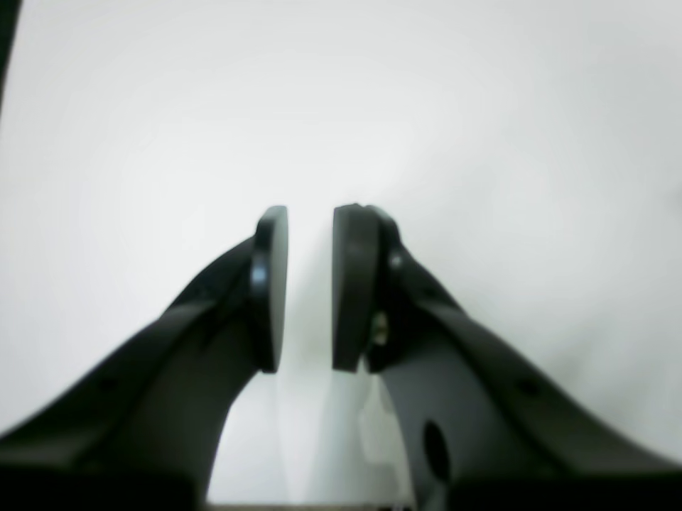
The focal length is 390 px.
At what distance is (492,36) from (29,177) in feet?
0.849

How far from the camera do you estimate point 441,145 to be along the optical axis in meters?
0.210

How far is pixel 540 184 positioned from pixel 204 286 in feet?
0.634

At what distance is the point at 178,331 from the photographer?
2.80 inches

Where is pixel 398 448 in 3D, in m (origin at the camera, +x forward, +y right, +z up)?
(0.190, 0.028, -0.095)

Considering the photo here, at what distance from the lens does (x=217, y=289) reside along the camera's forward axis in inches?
3.41

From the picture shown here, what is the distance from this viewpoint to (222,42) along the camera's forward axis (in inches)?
8.10

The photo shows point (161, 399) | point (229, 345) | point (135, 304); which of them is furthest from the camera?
point (135, 304)

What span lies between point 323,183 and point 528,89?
128mm

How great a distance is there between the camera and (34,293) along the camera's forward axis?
181 mm

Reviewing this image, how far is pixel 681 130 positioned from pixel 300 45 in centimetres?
22.1

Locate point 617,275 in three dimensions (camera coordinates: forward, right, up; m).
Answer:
(0.211, 0.147, -0.011)

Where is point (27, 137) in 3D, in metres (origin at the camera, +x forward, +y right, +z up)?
(0.189, -0.160, 0.060)

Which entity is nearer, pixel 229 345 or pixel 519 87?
pixel 229 345

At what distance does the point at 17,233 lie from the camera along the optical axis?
183mm

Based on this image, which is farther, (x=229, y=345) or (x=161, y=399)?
(x=229, y=345)

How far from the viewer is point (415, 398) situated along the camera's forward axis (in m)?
0.086

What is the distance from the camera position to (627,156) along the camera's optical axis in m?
0.221

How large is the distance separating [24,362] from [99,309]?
4.2cm

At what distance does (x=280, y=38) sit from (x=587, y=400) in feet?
0.817

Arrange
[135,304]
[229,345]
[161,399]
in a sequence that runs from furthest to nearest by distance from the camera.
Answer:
[135,304], [229,345], [161,399]

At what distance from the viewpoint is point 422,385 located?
83mm

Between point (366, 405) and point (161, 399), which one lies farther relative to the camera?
point (366, 405)
